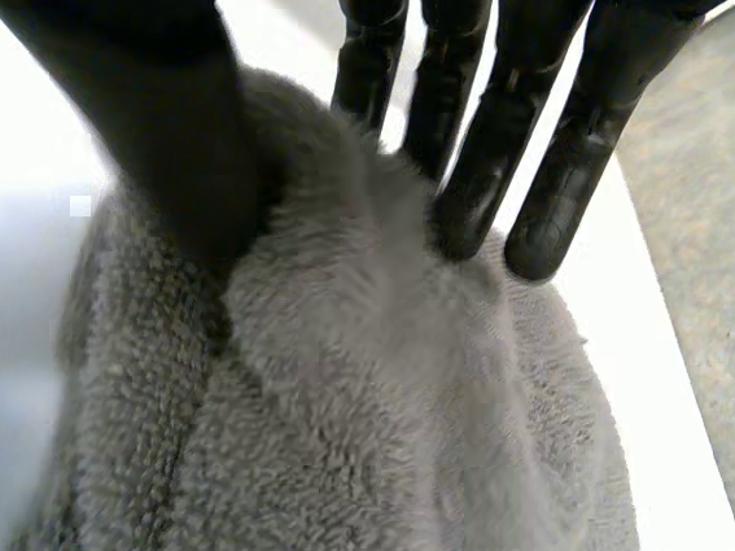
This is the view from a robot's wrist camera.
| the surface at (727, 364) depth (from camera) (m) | 0.539 |
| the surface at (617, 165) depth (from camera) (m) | 0.703 |
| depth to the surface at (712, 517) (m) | 0.449 |
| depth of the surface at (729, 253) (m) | 0.572 |
